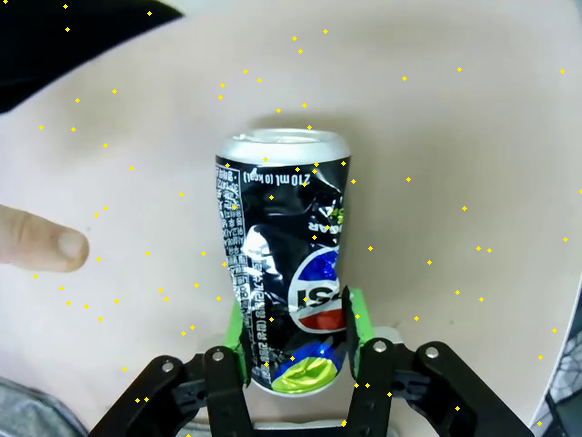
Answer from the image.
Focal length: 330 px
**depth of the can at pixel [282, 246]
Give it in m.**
0.109

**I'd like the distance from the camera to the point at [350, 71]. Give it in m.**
0.132

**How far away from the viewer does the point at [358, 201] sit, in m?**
0.154

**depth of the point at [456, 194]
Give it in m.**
0.145

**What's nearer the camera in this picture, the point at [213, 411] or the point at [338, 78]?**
point at [213, 411]

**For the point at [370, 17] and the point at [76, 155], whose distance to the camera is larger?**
point at [76, 155]

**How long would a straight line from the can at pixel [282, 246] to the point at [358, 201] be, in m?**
0.059

